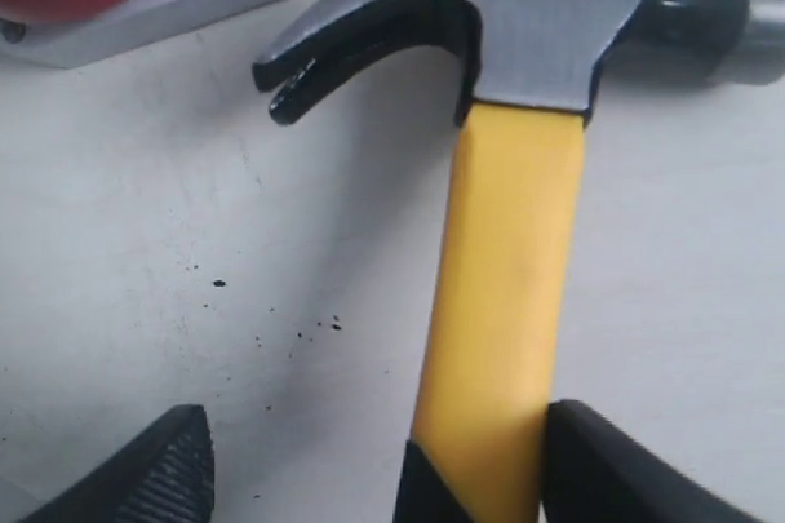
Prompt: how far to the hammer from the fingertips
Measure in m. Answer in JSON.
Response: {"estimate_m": 0.078}

